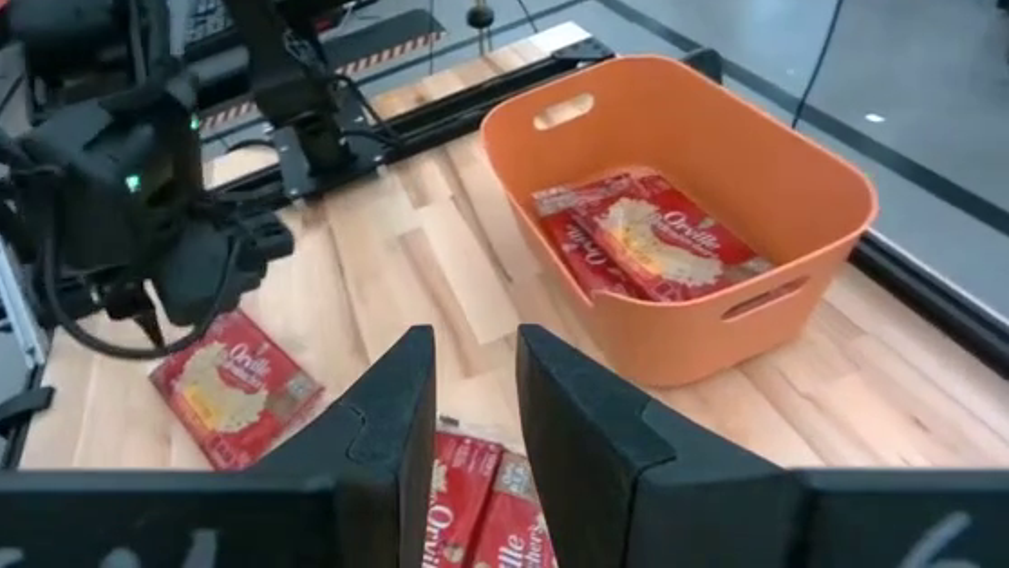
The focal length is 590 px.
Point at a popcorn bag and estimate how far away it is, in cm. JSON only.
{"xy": [235, 388], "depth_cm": 51.5}
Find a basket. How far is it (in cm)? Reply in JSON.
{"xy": [633, 113], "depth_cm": 55.9}
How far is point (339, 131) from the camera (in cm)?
69.7
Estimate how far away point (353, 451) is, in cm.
6.2
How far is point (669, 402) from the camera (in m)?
0.42
